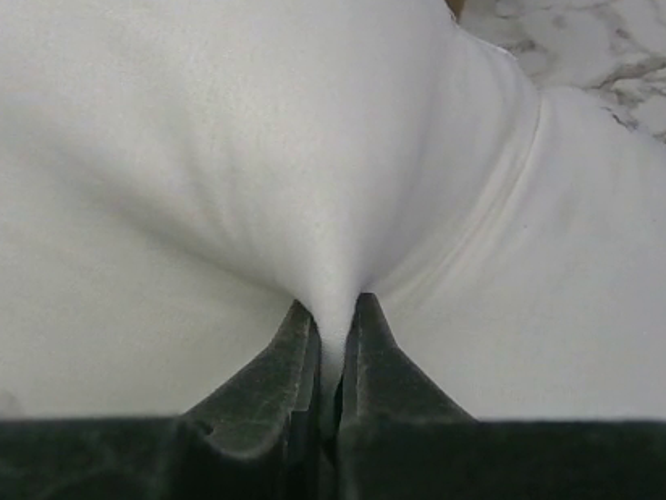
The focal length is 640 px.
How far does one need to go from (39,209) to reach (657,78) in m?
0.556

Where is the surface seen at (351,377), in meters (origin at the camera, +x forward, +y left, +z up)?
(0.093, -0.003, -0.019)

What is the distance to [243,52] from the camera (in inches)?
6.07

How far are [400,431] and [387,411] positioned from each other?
47 mm

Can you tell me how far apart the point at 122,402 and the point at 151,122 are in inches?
2.97

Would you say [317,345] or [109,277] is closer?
[317,345]

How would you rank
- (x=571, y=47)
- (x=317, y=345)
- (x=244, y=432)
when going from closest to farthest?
(x=244, y=432) → (x=317, y=345) → (x=571, y=47)

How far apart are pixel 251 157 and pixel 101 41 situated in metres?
0.052

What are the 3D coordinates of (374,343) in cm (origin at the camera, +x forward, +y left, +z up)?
(10.8, -0.7, -1.6)

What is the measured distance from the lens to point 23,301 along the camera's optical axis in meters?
0.173

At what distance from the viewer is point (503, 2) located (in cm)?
59.8

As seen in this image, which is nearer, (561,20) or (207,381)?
(207,381)

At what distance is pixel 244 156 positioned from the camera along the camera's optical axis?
0.492ft

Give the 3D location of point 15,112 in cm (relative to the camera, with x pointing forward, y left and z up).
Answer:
(16.4, 8.1, 3.5)

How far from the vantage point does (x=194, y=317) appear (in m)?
0.174

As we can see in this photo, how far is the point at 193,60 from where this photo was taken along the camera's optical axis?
156 millimetres

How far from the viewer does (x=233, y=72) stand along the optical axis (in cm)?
15.3

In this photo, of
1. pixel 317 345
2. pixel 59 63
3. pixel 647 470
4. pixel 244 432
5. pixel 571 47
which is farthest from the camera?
pixel 571 47

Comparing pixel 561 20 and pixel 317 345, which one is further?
pixel 561 20

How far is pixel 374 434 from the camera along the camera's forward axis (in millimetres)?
33

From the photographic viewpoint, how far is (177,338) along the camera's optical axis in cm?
17.5

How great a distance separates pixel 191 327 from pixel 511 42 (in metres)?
0.503

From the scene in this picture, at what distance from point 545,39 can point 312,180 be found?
51.5 centimetres
